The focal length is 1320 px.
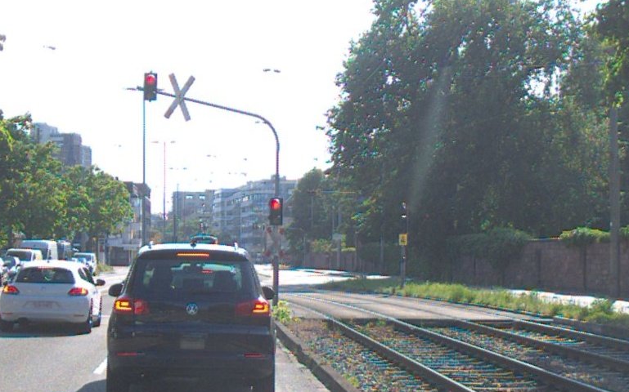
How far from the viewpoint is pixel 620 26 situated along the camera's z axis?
113ft

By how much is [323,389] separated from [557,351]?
25.8ft

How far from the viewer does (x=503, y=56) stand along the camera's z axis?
81.0m

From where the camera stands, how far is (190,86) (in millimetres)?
37027

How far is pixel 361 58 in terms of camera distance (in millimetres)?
79473

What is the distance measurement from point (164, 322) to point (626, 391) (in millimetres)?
5908

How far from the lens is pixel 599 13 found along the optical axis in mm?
35828

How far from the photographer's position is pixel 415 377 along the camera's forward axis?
17341 mm

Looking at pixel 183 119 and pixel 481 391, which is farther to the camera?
pixel 183 119

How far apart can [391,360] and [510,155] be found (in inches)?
2165

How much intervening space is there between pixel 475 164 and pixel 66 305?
170ft

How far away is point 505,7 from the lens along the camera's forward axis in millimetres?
80451

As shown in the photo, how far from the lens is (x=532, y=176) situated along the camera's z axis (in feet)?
243

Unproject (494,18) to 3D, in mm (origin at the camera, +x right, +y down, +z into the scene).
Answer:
(10615, -10034, 79449)

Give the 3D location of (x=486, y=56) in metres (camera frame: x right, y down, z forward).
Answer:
(10.05, -7.75, 78.42)

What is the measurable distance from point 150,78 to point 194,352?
24108 mm

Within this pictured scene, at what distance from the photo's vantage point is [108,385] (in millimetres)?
15363

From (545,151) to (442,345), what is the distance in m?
52.9

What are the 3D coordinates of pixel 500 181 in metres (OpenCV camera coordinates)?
(10.59, -0.73, 75.94)
